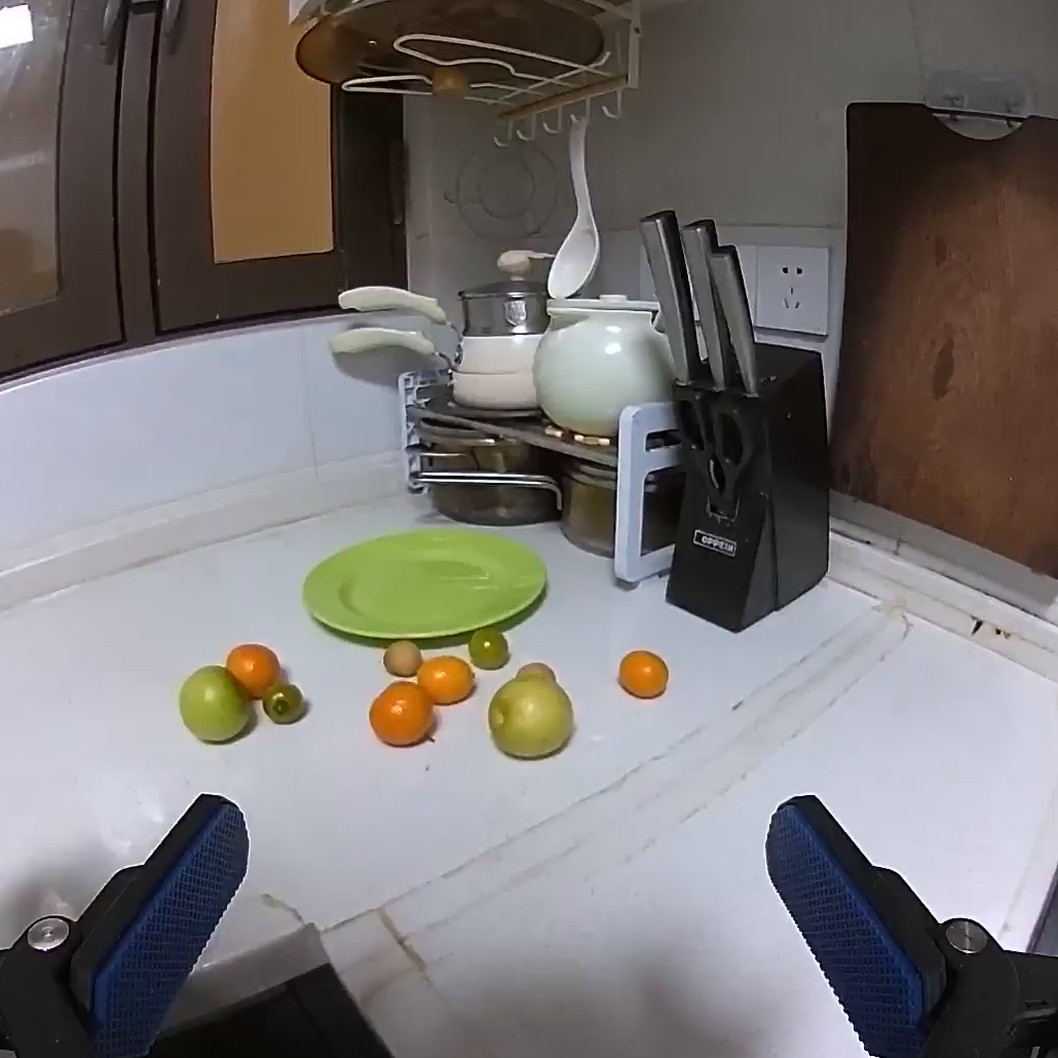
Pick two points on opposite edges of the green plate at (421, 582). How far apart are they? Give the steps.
True span: about 22.0 cm
Edge pixels: (303, 594), (545, 574)
Apparent span = sqrt((545 - 303)^2 + (594 - 574)^2) = 243 px
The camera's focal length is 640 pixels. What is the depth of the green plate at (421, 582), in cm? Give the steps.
Distance = focal length * true span / apparent span = 640 * 22.0 / 243 = 57.9 cm
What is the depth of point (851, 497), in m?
0.54
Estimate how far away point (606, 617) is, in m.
0.54
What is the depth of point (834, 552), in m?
0.59
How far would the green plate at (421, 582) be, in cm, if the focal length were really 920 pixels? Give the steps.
Distance = focal length * true span / apparent span = 920 * 22.0 / 243 = 83.3 cm
